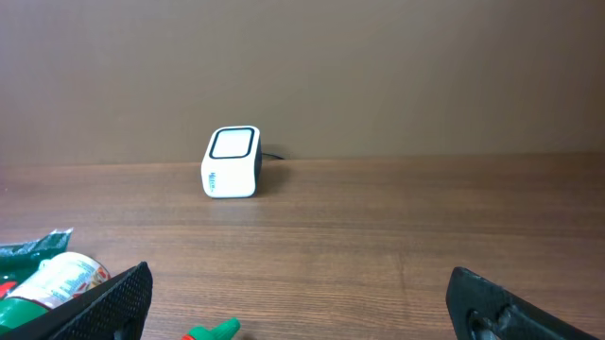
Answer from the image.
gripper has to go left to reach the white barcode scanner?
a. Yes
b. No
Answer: a
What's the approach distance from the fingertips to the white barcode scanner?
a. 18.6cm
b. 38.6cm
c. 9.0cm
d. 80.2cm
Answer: b
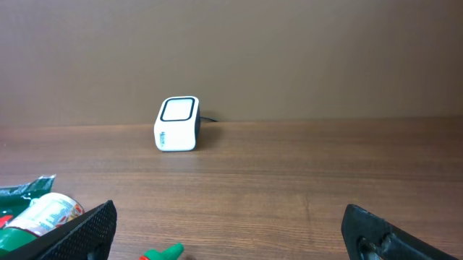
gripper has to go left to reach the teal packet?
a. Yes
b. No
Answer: a
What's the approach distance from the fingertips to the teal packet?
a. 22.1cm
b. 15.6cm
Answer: a
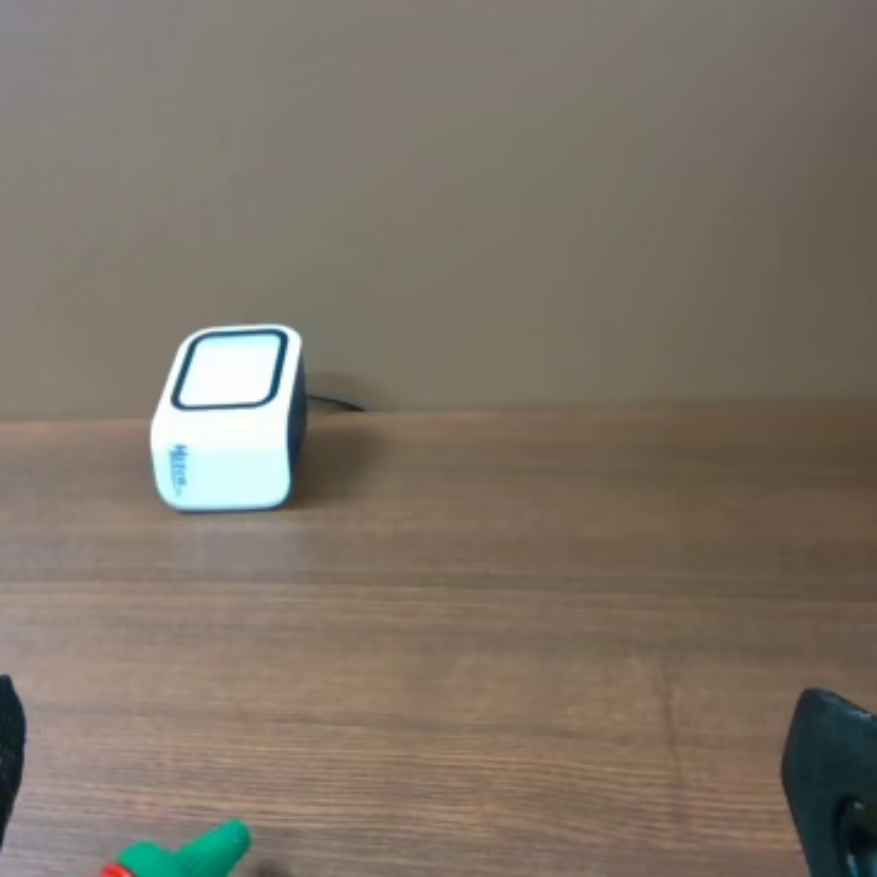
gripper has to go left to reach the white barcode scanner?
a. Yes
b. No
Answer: a
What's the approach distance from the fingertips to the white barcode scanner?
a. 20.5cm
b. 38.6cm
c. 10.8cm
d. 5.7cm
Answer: b
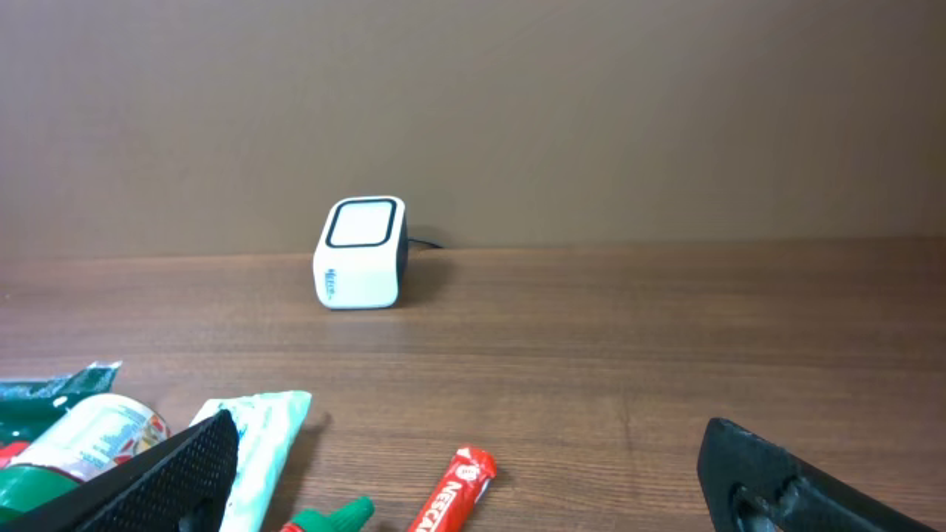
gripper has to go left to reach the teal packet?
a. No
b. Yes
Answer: b
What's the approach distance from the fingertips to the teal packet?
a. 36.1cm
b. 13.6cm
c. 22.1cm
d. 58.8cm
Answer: c
